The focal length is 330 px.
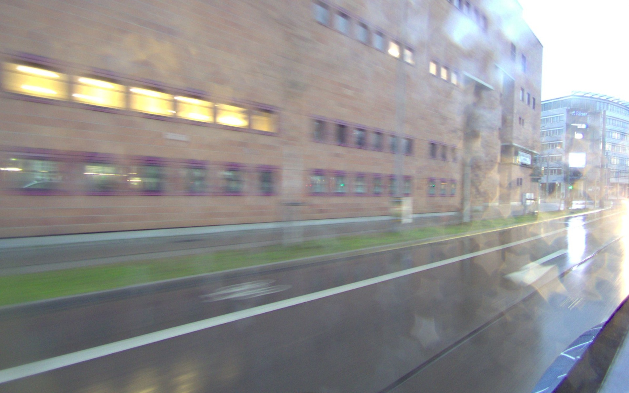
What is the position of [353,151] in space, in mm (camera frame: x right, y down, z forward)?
(1839, -1676, 13823)

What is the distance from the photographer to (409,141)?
17.0 metres

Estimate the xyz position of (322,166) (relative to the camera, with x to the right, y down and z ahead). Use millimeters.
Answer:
(494, -982, 12766)

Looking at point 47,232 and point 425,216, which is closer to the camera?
point 47,232

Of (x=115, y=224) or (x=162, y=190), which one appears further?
(x=162, y=190)

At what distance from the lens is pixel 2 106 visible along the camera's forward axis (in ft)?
22.7

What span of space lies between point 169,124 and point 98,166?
205 centimetres

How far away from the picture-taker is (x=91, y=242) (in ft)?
25.9

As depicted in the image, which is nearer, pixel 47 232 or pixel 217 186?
pixel 47 232

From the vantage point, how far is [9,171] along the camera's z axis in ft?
23.0

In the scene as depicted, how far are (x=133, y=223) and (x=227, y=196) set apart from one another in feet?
8.94

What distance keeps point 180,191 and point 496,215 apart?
58.9 ft

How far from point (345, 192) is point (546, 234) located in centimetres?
785

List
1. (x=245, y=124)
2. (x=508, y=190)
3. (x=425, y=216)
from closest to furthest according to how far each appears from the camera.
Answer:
(x=245, y=124) < (x=425, y=216) < (x=508, y=190)

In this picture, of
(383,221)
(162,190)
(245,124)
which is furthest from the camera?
(383,221)

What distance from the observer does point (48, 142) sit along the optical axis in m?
7.43

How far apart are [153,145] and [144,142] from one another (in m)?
0.24

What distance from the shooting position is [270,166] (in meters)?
11.3

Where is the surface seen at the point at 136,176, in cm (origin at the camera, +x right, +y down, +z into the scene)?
(-459, -42, 859)

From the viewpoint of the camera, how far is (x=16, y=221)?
7.11 metres

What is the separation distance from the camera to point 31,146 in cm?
723

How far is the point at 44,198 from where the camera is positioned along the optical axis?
740cm

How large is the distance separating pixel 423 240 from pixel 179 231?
7.41 meters
